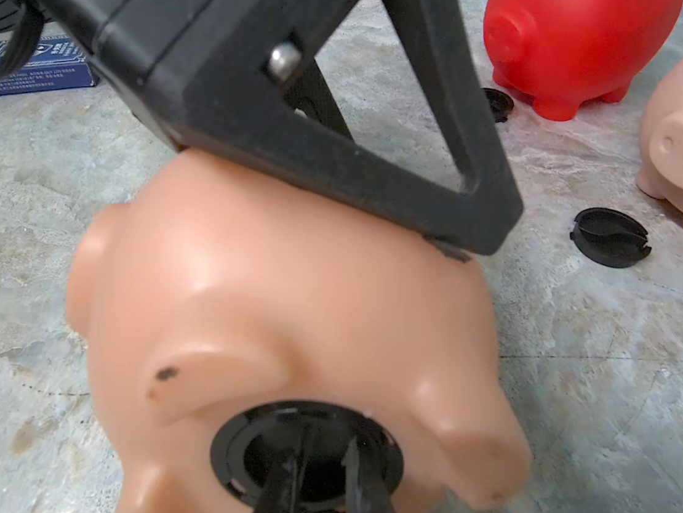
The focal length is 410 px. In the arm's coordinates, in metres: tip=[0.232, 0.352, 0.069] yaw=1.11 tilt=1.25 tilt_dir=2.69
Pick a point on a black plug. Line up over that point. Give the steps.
Black plug: pixel (232, 460)
Spot straight below the gripper: (315, 471)
Offset right in the image: about -0.019 m
Offset up in the image: about 0.000 m
Image right, in the arm's axes = (cos(yaw), sin(yaw)) = (cos(1.11), sin(1.11)) = (0.445, 0.896)
Image up, in the arm's axes = (-sin(yaw), cos(yaw)) = (-0.896, 0.445)
Move = offset right * image right + offset up * image up = -0.019 * (0.445, 0.896) + 0.000 * (-0.896, 0.445) = (-0.008, -0.017) m
New position = tip + move = (0.232, 0.352) + (-0.008, -0.017) = (0.224, 0.335) m
Distance to move = sqrt((-0.008)^2 + (-0.017)^2) = 0.019 m
Already lined up (within 0.02 m)? 0.019 < 0.02, so yes
